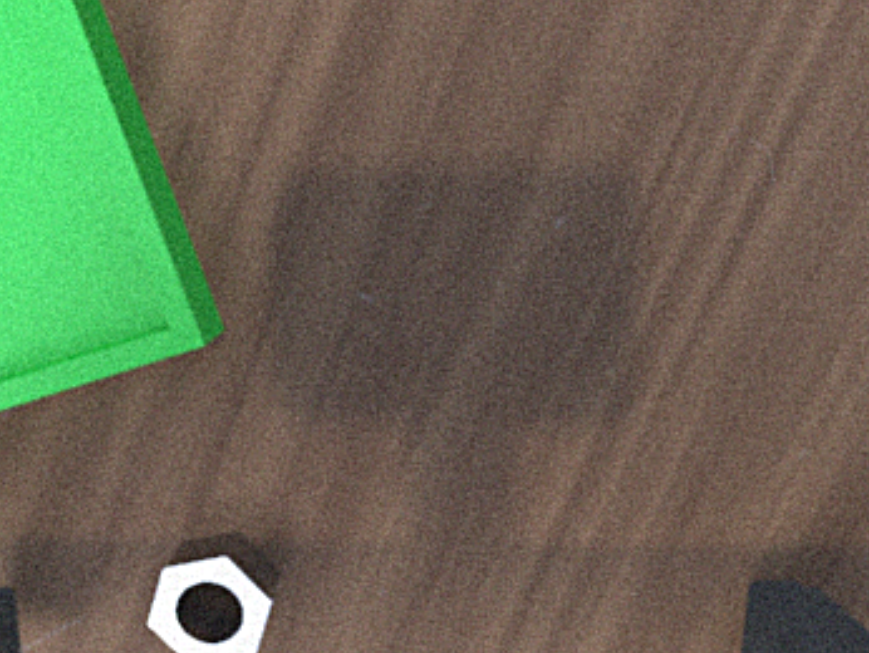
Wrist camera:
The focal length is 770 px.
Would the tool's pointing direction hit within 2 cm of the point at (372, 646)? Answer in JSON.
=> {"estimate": true}
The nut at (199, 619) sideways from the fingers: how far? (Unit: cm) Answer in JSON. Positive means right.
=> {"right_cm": -2.9}
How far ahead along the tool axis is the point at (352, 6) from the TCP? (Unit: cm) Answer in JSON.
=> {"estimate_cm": 0.7}
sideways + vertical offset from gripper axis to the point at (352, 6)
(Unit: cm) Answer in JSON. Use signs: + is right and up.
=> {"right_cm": -0.4, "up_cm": 8.9}
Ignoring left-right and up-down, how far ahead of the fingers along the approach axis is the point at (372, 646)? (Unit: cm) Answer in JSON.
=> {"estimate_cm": 0.6}
